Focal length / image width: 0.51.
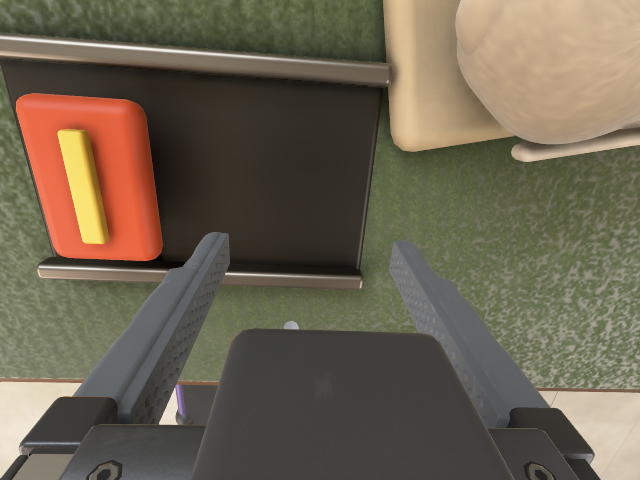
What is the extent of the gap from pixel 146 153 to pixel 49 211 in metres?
0.063

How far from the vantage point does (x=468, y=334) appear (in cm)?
10.2

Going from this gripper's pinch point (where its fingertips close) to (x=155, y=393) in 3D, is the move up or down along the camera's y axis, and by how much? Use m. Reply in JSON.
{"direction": "down", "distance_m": 0.032}

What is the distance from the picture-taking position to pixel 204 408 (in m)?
0.512

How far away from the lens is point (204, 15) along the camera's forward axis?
18.3 centimetres

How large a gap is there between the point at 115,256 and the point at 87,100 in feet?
0.275

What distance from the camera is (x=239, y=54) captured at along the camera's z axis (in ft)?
0.576

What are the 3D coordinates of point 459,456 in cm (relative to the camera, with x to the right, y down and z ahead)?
(1.4, 2.1, 3.3)

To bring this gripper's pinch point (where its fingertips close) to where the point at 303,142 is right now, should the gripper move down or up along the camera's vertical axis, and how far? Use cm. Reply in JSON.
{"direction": "up", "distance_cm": 6.7}

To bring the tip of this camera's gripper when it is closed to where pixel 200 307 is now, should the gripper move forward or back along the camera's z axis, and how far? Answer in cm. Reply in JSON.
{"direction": "back", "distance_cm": 5.0}

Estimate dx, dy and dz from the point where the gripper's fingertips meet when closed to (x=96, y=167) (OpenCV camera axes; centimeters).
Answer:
(-11.1, -4.3, 0.5)

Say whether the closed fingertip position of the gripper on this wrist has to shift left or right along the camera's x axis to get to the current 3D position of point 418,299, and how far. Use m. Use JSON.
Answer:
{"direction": "right", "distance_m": 0.042}

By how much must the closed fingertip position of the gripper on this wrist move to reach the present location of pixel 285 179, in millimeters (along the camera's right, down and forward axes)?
(-18, -45, 50)

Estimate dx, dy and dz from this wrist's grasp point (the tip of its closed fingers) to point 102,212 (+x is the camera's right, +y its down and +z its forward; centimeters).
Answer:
(-11.3, -2.1, 1.3)

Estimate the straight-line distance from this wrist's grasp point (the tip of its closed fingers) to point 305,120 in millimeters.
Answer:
87

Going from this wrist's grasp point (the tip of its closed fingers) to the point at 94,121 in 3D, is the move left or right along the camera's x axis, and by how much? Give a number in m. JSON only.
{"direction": "left", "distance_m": 0.106}

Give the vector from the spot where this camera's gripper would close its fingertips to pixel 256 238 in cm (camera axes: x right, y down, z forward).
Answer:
(-4.0, -0.7, 6.5)

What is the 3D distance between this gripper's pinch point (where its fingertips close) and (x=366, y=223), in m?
0.078

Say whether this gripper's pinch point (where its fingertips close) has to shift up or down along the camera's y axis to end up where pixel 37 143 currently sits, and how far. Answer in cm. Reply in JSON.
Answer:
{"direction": "up", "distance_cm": 5.4}

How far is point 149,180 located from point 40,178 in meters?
0.053
